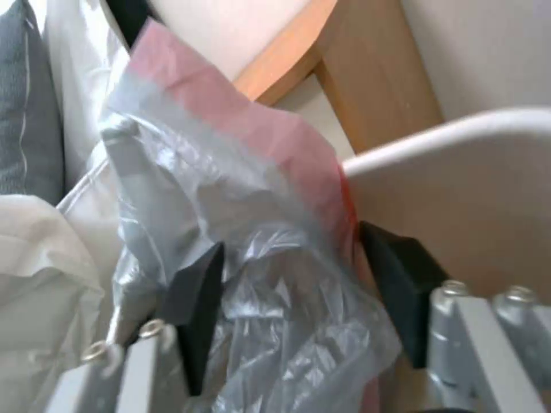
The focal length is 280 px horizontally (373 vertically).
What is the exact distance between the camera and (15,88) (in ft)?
1.69

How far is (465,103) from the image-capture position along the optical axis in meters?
0.51

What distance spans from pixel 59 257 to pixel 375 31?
1.551 feet

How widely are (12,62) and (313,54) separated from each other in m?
0.61

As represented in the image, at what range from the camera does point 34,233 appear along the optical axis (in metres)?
0.37

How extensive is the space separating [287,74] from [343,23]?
0.09 m

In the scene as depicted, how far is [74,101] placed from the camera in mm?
591

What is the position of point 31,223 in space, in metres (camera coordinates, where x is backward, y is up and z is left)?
(-0.371, -0.017, 0.331)

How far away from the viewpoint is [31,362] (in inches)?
14.59

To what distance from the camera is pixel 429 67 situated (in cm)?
49.8

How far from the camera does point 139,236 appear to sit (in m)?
0.13

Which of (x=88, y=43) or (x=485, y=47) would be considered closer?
(x=485, y=47)

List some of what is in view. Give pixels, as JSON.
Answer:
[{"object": "trash can wall", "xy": [471, 190]}]

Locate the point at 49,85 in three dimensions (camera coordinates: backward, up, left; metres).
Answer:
(-0.573, 0.190, 0.473)

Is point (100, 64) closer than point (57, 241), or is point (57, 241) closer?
point (57, 241)

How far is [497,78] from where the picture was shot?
46.8cm

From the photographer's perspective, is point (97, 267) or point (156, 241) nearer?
point (156, 241)

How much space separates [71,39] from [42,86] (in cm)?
9.8
